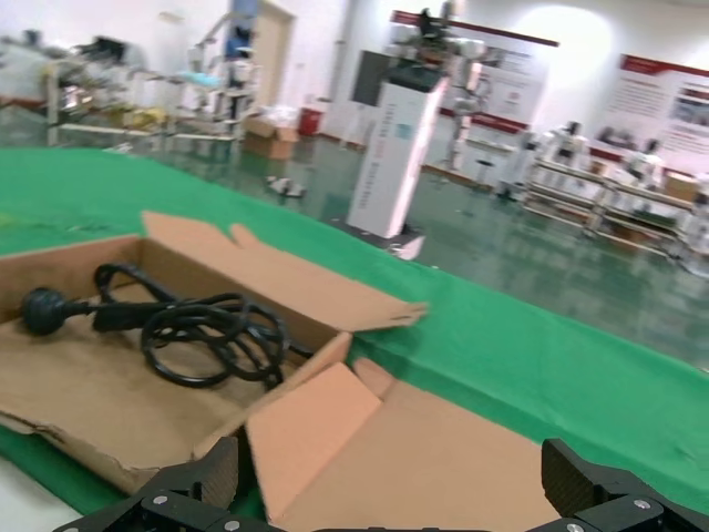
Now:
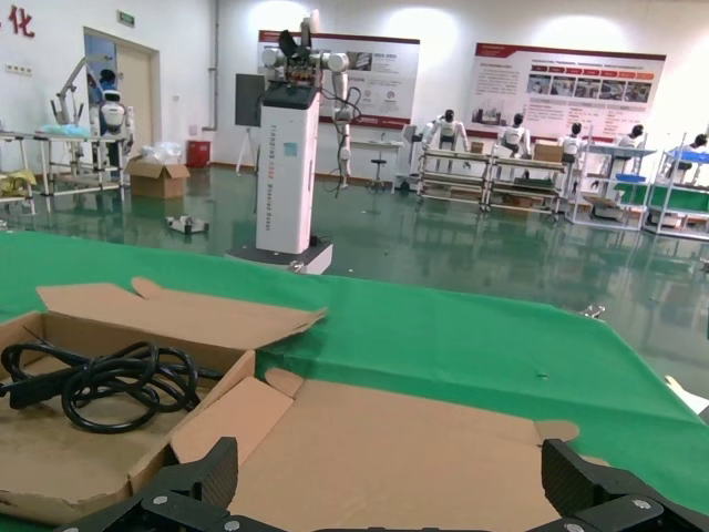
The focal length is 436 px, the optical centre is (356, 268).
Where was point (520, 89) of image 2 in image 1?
[662, 113]
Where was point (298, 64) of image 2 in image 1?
[430, 46]
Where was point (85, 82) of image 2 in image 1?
[225, 37]
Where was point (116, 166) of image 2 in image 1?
[234, 120]
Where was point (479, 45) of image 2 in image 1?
[626, 58]
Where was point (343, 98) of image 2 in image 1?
[470, 88]
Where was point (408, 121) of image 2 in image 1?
[525, 126]
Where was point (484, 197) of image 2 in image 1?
[592, 223]
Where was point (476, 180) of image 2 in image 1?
[587, 202]
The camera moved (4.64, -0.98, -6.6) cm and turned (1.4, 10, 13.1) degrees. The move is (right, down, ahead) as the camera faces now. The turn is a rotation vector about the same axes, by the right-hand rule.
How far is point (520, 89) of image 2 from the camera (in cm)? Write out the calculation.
In image 1: (662, 113)
Lens distortion: small
Without the rotation = (662, 113) rotated by (-1.4, -10, -13.1) degrees = (522, 88)
Disparity in x = 522 − 520 = 2 px, too small to triangulate
Depth ≈ 602.5 cm
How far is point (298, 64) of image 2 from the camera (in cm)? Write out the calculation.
In image 1: (430, 46)
Lens distortion: small
Without the rotation = (430, 46) rotated by (-1.4, -10, -13.1) degrees = (303, 58)
Disparity in y = 58 − 64 = -6 px, too small to triangulate
Depth ≈ 259.4 cm
